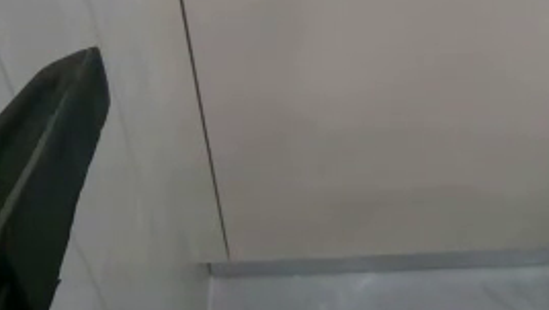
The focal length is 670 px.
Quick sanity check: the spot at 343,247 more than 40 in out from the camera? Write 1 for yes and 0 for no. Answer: 0
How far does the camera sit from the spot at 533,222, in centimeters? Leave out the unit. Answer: 72.3
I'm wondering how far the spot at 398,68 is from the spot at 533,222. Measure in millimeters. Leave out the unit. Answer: 286
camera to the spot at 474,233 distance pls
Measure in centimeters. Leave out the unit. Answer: 74.0
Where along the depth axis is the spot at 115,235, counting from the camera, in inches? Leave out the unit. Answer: 17.3
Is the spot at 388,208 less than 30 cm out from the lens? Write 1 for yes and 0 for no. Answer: 0
